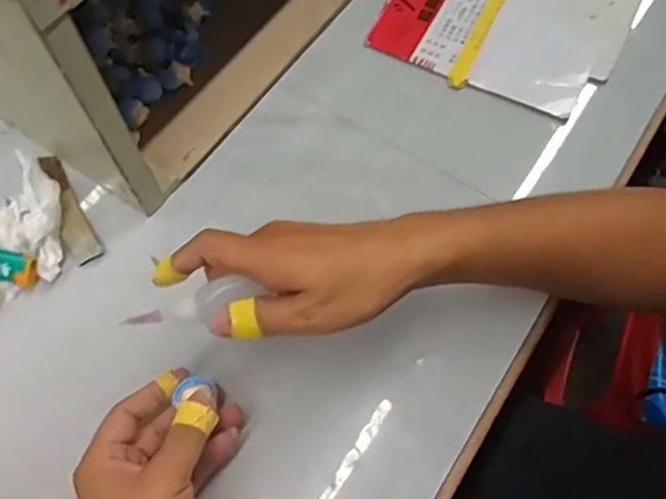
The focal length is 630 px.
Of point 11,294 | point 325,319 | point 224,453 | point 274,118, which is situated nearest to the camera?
point 325,319

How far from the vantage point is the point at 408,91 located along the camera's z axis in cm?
59.4

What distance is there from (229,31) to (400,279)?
34.3 cm

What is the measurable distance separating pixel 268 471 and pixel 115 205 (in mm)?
252

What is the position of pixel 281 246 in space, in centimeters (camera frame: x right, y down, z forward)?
(-3.0, -0.3, 37.9)

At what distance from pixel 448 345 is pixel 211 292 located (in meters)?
0.191

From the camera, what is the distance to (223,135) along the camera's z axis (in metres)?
0.551

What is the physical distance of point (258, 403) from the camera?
17.83 inches

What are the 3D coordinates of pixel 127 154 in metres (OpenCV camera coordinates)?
(-0.149, -0.070, 0.462)

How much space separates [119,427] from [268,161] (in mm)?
240

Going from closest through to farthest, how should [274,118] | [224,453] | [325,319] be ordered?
[325,319] → [224,453] → [274,118]

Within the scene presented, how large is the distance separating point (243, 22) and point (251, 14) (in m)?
0.012

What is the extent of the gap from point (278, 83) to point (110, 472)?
0.349m

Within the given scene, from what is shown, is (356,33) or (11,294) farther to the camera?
(356,33)

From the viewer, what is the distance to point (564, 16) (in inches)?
23.98

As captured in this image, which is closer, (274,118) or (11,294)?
(11,294)

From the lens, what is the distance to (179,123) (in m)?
0.559

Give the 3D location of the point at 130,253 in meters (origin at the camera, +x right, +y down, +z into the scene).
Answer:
(-0.161, 0.002, 0.510)

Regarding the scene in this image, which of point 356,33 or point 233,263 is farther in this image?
point 356,33

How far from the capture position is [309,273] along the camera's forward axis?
0.373 meters

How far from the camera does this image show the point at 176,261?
389 millimetres

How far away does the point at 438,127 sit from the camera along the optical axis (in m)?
0.604

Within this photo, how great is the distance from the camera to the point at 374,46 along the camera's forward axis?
0.590 meters
